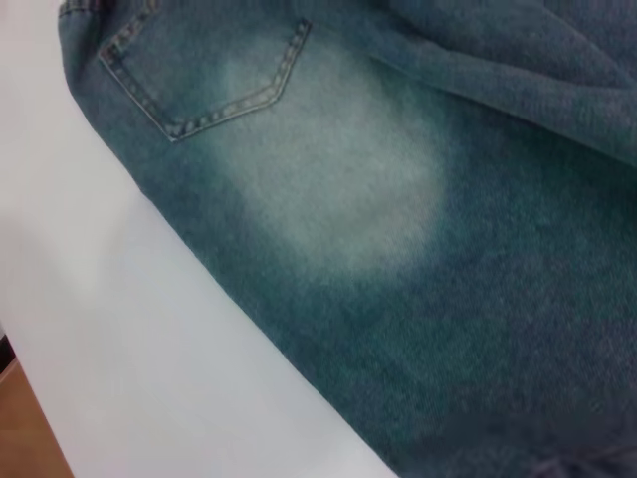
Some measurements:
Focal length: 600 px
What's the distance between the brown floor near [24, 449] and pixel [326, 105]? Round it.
Looks like 149 centimeters.
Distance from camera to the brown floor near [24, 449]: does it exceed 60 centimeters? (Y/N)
Y
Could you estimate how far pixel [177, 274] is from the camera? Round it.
The depth is 31 centimeters.
